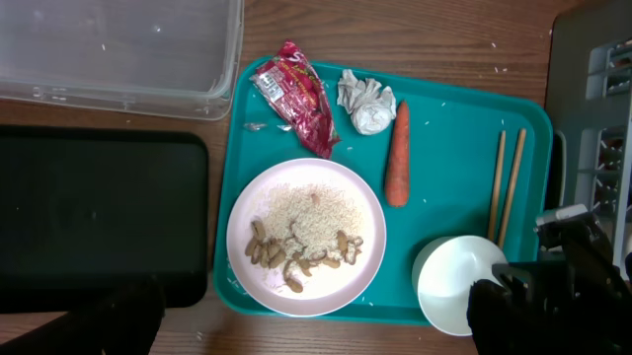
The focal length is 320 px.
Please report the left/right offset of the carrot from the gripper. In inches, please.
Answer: right by 4 in
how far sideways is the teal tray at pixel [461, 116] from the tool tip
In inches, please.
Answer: right by 7 in
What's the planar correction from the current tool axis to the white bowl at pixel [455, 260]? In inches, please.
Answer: right by 7 in and down by 8 in
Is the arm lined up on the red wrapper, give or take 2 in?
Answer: yes
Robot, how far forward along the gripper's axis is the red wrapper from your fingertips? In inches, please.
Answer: ~12 in
